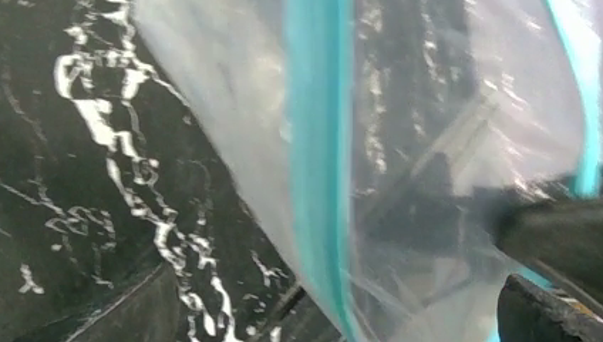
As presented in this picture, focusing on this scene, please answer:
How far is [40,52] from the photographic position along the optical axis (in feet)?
0.952

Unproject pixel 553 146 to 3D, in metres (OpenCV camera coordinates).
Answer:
(0.067, -0.007, 0.159)

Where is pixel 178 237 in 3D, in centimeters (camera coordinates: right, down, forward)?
(-7.1, 3.9, 36.2)

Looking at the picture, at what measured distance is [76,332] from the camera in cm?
10.1

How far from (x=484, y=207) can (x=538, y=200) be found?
17 mm

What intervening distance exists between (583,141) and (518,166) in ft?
0.058

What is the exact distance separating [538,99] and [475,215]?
0.119 ft

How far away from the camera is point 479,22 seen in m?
0.145

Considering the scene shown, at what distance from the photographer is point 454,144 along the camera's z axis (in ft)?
0.517

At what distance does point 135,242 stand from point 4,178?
0.080m

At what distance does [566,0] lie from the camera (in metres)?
0.135

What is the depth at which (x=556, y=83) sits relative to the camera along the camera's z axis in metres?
0.148

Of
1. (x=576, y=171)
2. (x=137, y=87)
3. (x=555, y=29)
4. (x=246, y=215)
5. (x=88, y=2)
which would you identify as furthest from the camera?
(x=246, y=215)

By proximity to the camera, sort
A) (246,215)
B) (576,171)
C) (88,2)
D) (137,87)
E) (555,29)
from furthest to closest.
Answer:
(246,215)
(137,87)
(88,2)
(576,171)
(555,29)

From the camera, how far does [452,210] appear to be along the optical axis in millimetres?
165

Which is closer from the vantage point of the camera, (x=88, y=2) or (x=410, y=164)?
(x=410, y=164)

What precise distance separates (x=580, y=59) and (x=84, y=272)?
253 mm

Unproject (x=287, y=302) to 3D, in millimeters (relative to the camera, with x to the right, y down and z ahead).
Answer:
(-9, 98, 453)

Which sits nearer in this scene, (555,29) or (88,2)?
(555,29)

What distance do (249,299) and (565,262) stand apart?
0.898 feet

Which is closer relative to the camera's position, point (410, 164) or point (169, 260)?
point (410, 164)

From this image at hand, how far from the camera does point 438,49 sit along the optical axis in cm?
14.7

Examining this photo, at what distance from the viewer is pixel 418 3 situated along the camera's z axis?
0.142m
